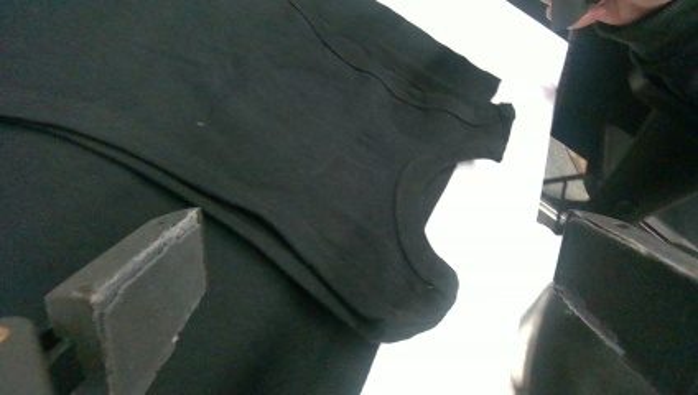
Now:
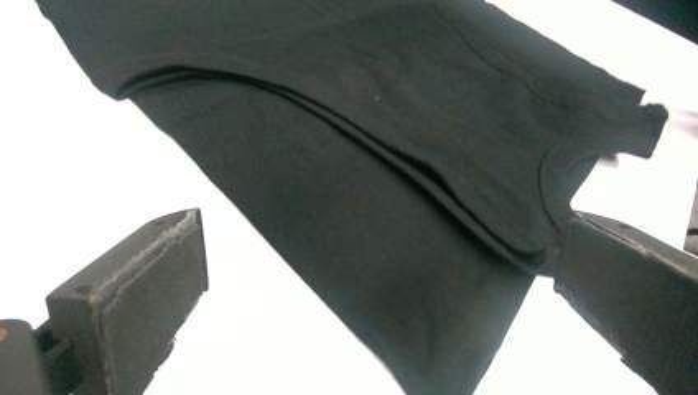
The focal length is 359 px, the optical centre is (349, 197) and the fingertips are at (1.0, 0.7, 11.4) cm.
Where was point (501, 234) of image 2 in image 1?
[345, 292]
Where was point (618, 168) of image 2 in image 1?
[475, 169]
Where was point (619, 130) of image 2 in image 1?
[475, 132]
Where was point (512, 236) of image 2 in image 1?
[359, 290]
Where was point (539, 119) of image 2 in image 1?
[397, 126]
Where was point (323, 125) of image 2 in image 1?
[120, 170]
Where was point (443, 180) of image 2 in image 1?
[277, 229]
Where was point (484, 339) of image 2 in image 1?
out of view
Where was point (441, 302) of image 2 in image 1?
out of view
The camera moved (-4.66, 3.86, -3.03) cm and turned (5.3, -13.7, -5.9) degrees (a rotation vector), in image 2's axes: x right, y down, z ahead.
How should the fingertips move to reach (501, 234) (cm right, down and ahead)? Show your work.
Same point in image 1: (345, 292)
Lens distortion: small
Without the rotation = (345, 292) rotated by (-5.3, 13.7, 5.9) degrees = (421, 335)
Shift in y = 335 - 234 = 101 px
Pixels from centre = 335 - 197 = 138 px
Depth = (focal length * move down - pixels from centre * move ahead) / shift = (359 * 3.86 - 138 * (-3.03)) / 101 = (1385.74 - (-418.14)) / 101 = 1803.88 / 101 = 17.9 cm
Right of the camera = (x - centre x) * depth / focal length = (501 - 349) * 17.9 / 359 = 7.6 cm
Down from the camera = (y - centre y) * depth / focal length = (234 - 197) * 17.9 / 359 = 1.8 cm
From the fingertips = (right, down, depth) - fingertips = (7.6, 1.8, 17.9) - (1.0, 0.7, 11.4) = (6.6, 1.1, 6.5) cm
Between the fingers? no
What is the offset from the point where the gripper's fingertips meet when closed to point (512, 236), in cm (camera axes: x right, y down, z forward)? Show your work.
Same point in image 1: (359, 290)
Lens distortion: small
Without the rotation = (359, 290) rotated by (-5.3, 13.7, 5.9) degrees = (436, 335)
Shift in y = 335 - 236 = 99 px
Pixels from centre = 335 - 197 = 138 px
Depth = (focal length * move down - pixels from centre * move ahead) / shift = (359 * 3.86 - 138 * (-3.03)) / 99 = (1385.74 - (-418.14)) / 99 = 1803.88 / 99 = 18.2 cm
Right of the camera = (x - centre x) * depth / focal length = (512 - 349) * 18.2 / 359 = 8.3 cm
Down from the camera = (y - centre y) * depth / focal length = (236 - 197) * 18.2 / 359 = 2.0 cm
From the fingertips = (right, down, depth) - fingertips = (8.3, 2.0, 18.2) - (1.0, 0.7, 11.4) = (7.3, 1.3, 6.8) cm
Between the fingers? no
